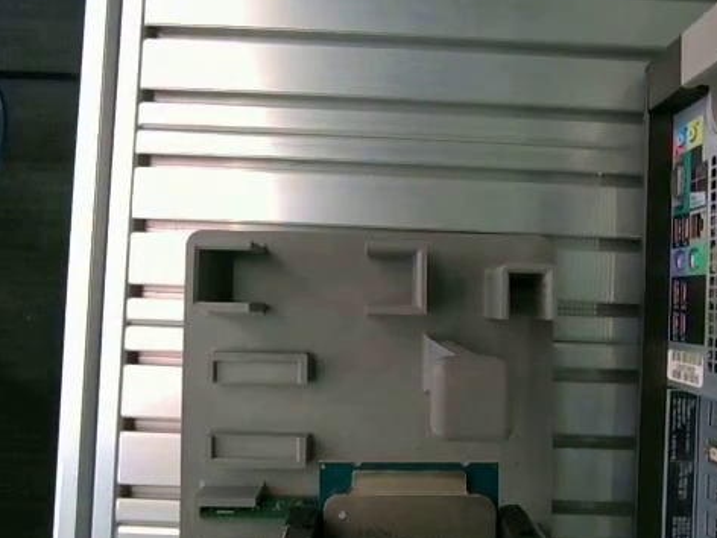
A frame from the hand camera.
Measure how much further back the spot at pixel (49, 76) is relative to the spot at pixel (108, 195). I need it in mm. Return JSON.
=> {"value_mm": 842}
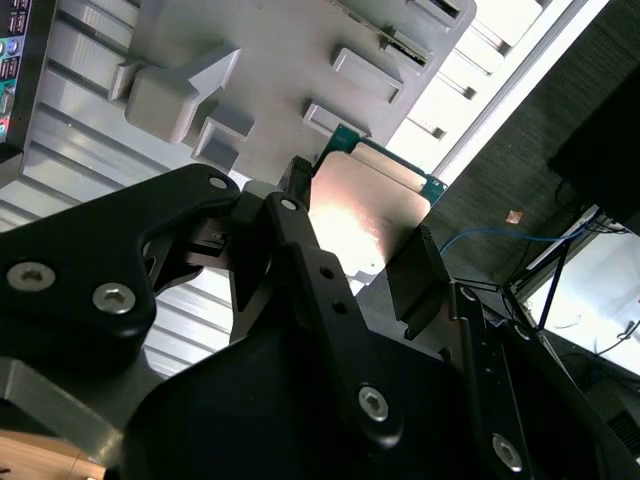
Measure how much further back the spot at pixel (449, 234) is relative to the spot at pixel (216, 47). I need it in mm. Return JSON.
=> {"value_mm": 1069}
